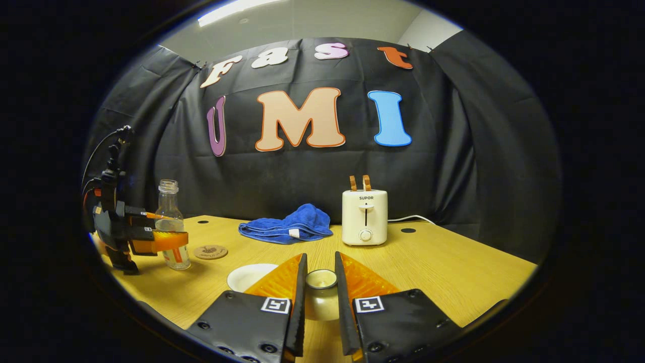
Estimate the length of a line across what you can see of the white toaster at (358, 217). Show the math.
Real span ~ 13.3 cm
Opposite edges: (341, 217), (387, 217)
Span in the image = 387 - 341 = 46 px
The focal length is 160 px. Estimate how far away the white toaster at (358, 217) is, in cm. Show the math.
Distance from the camera = focal length * real span / span in the image = 160 * 13.3 / 46 = 46.3 cm
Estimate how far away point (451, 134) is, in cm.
54.6
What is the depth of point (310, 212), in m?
0.636
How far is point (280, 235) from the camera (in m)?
0.485
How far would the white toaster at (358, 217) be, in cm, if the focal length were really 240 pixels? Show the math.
Distance from the camera = focal length * real span / span in the image = 240 * 13.3 / 46 = 69.4 cm
